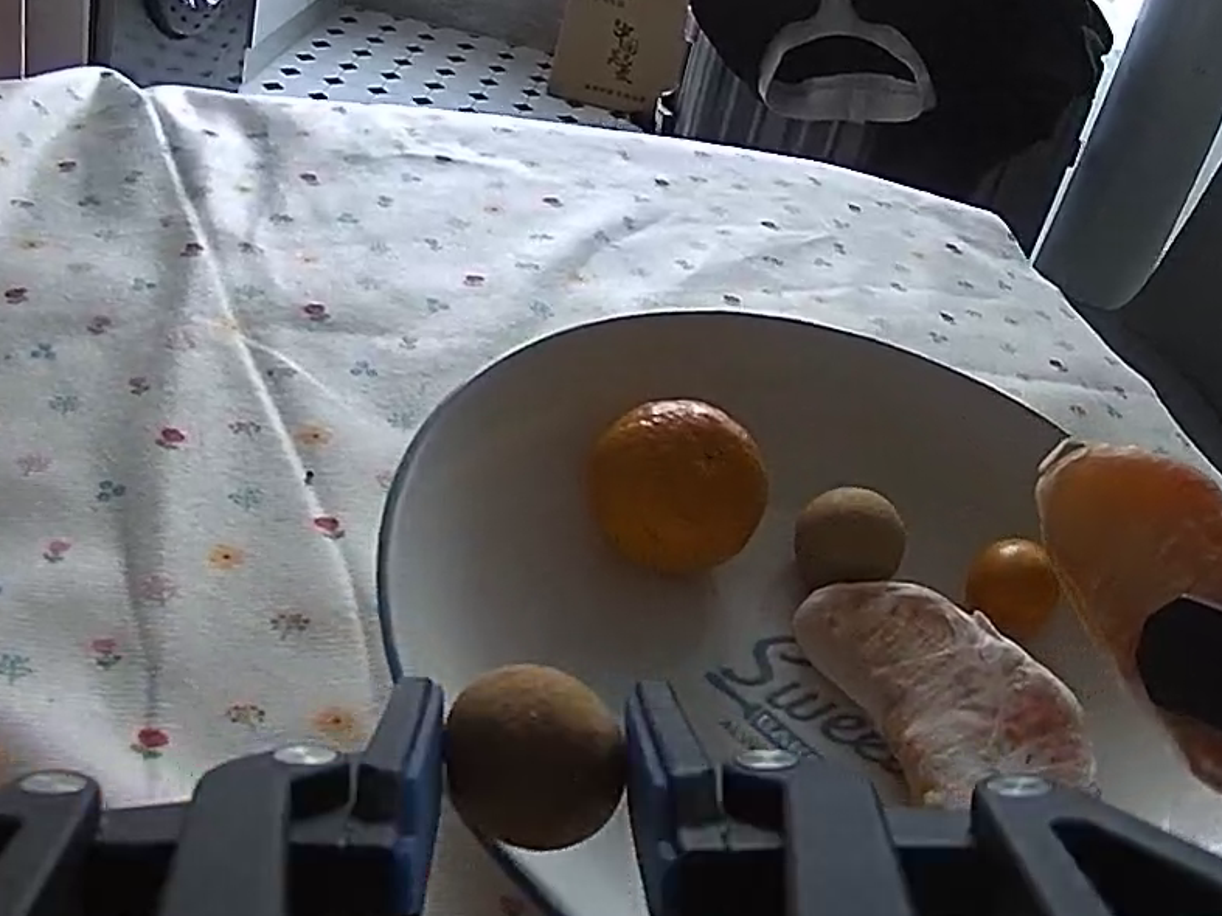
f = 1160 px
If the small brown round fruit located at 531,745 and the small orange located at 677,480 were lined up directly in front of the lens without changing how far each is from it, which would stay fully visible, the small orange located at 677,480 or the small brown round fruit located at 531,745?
the small brown round fruit

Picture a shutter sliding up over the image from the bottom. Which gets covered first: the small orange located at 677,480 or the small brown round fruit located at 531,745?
the small brown round fruit

